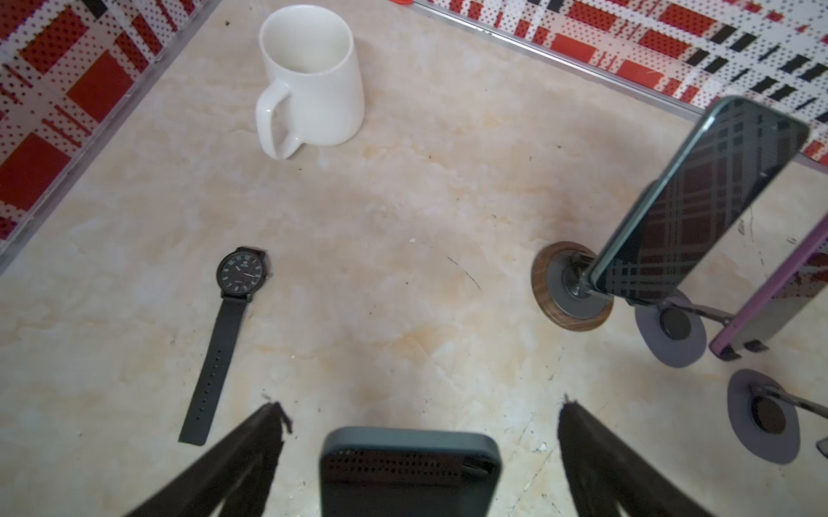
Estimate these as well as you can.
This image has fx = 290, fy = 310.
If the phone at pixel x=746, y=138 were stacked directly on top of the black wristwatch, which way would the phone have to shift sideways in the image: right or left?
left
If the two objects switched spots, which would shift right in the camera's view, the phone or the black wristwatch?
the black wristwatch
